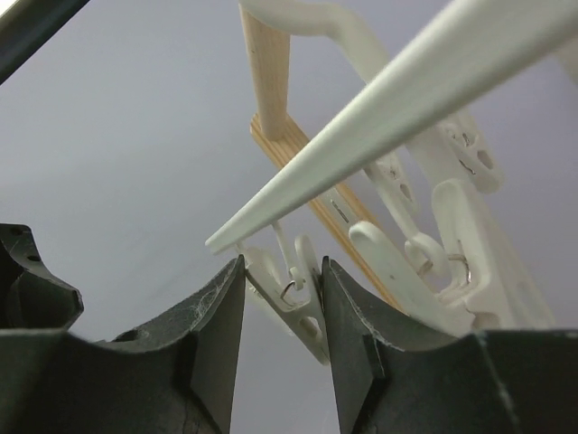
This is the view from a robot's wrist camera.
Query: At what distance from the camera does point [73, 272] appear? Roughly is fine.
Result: Roughly 0.54 m.
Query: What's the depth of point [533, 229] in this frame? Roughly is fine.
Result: Roughly 0.47 m.
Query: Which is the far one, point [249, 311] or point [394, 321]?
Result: Point [249, 311].
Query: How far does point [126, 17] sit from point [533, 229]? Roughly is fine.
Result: Roughly 0.66 m.
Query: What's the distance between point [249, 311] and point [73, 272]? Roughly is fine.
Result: Roughly 0.28 m.
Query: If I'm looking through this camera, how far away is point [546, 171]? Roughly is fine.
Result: Roughly 0.47 m.
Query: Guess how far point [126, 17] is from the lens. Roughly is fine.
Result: Roughly 0.53 m.
